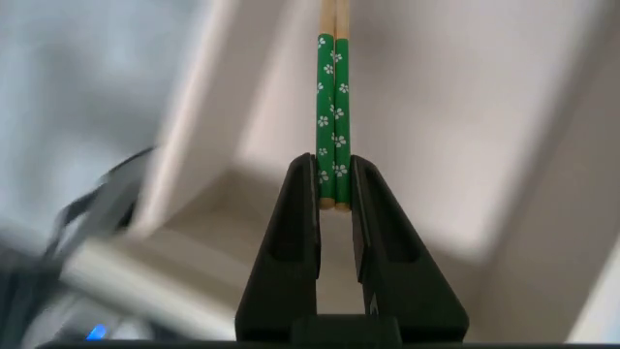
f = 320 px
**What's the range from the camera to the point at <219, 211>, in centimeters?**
38.6 centimeters.

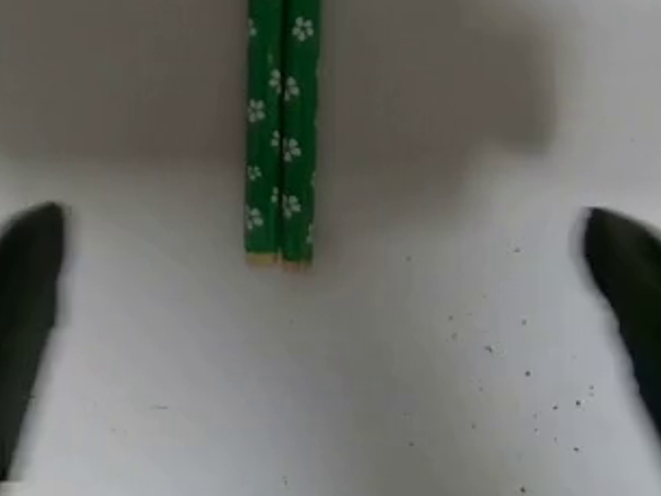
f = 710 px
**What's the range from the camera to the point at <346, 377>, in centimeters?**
18.3 centimeters.

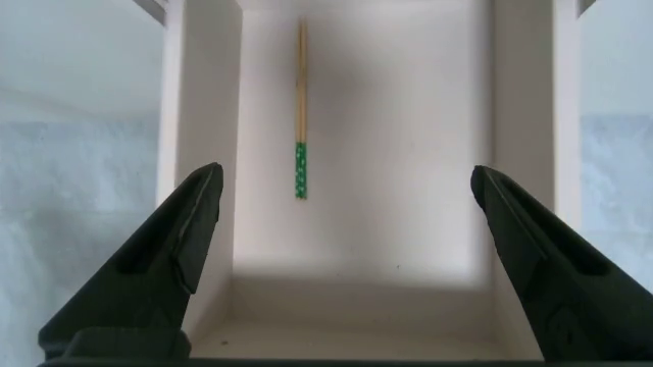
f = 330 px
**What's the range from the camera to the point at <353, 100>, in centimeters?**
42.8 centimeters.

